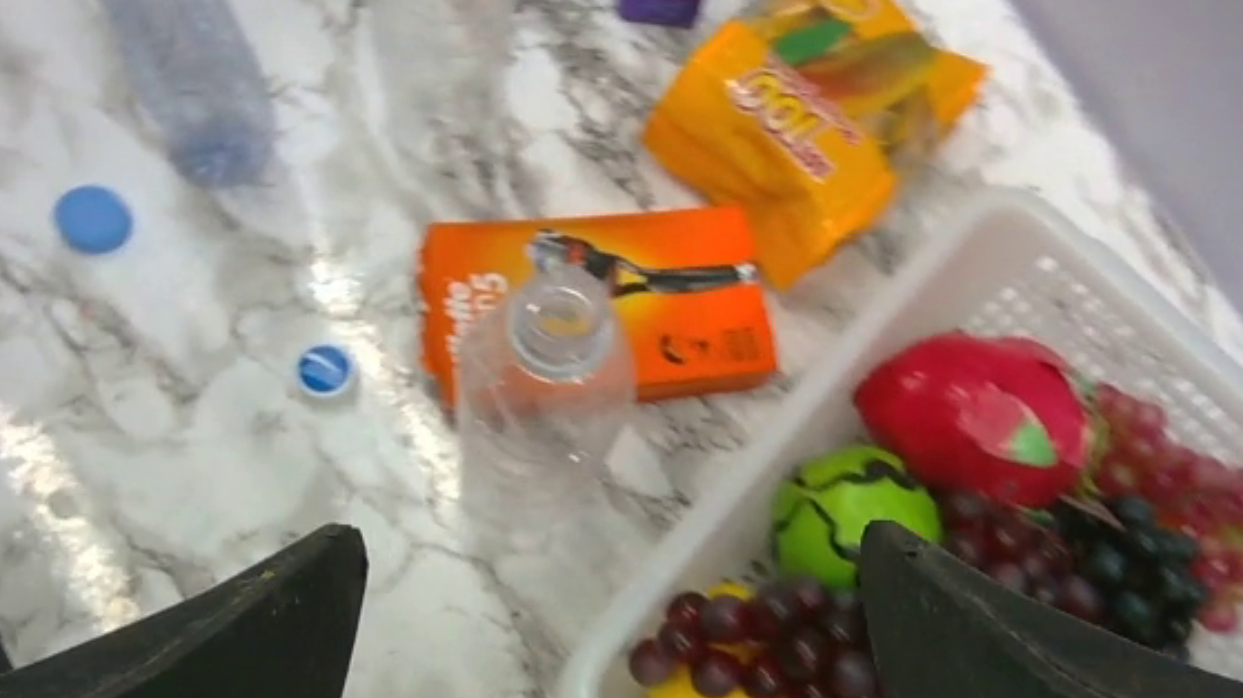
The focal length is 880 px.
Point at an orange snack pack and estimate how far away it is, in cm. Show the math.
Pixel: (799, 114)
Edge pixels: (719, 202), (906, 14)
Apparent size = sqrt((906 - 719)^2 + (202 - 14)^2) = 265 px
Actual size ≈ 14.9 cm
Depth = focal length * actual size / apparent size = 880 * 14.9 / 265 = 49.5 cm
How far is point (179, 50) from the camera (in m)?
0.37
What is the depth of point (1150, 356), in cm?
44.1
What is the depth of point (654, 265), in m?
0.47
